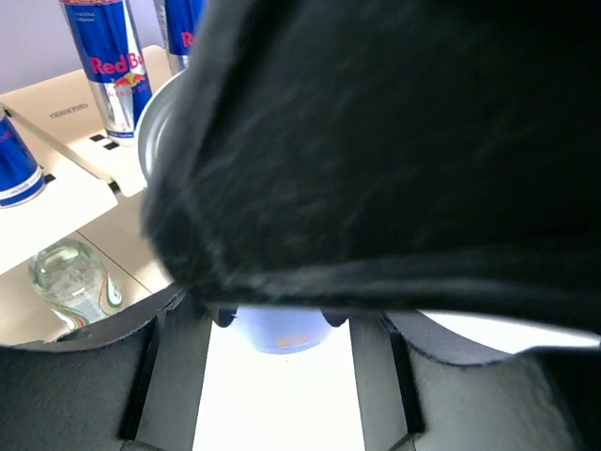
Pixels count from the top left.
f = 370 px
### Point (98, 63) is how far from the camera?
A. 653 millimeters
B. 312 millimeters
B

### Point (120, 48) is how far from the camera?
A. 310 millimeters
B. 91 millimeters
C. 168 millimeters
A

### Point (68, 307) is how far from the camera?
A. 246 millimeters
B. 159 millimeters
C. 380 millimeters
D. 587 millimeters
C

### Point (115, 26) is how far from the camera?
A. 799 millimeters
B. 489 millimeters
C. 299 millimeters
C

